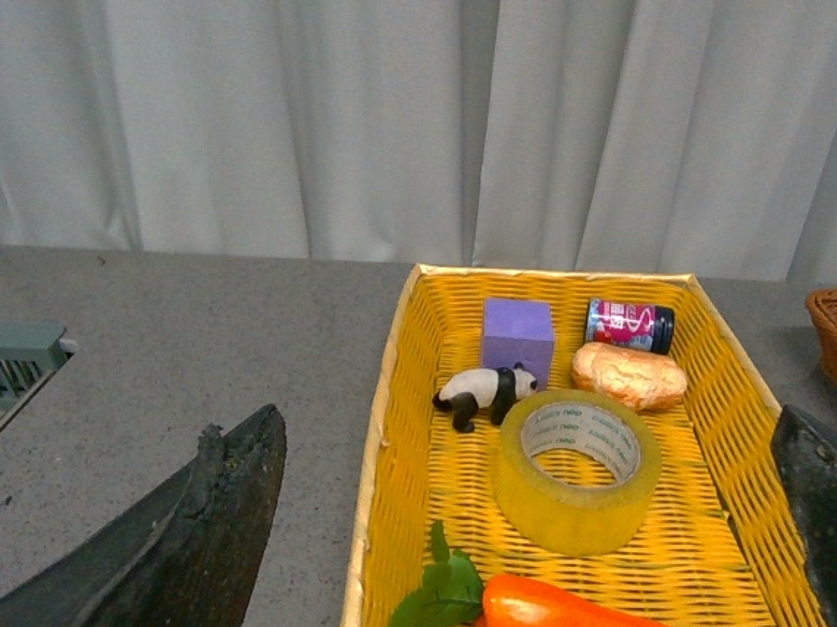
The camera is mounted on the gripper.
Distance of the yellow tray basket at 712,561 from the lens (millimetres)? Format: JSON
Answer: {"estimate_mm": 391}
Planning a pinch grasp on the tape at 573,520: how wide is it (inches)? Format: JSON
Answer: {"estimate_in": 4.1}
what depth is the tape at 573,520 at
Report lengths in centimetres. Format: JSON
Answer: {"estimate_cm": 36.9}
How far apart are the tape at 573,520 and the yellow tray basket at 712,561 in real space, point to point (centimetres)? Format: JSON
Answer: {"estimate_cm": 10.7}
